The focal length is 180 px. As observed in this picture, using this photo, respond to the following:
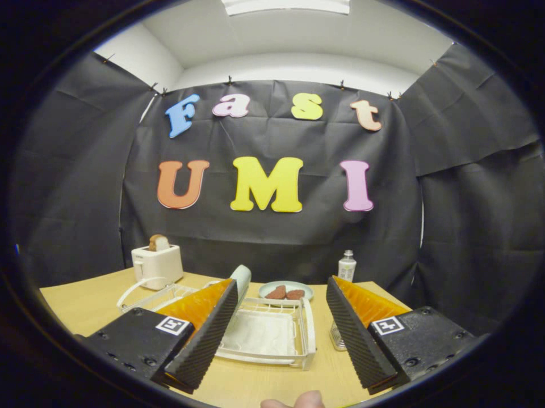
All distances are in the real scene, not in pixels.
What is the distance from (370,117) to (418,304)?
138.1cm

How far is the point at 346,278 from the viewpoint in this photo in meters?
0.528

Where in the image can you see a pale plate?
(243,276)

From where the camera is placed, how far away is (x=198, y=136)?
37.45 inches

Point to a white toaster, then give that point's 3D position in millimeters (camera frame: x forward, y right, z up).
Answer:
(157, 264), at (521, -415, -243)

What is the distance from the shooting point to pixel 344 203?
2.859ft

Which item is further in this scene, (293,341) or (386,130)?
(386,130)

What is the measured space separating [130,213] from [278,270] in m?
0.976

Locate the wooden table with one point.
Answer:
[86, 306]

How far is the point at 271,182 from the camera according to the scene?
904mm

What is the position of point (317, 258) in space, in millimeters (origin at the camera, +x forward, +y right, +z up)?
(834, 217, -305)

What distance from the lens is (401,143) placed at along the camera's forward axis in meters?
0.886

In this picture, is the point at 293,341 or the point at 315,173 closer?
the point at 293,341

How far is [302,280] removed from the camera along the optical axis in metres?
0.817

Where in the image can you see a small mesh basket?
[336,337]

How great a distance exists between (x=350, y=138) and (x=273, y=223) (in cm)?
70.8

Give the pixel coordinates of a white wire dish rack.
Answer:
(308, 332)

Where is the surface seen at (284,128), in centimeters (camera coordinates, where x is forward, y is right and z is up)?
(95.4, 6.0, 49.3)

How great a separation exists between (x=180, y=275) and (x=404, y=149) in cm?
144.7

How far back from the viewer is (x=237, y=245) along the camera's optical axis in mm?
855

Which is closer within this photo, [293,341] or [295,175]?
[293,341]

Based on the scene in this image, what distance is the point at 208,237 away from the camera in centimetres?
86.6

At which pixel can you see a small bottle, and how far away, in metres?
[347,264], 0.533 metres
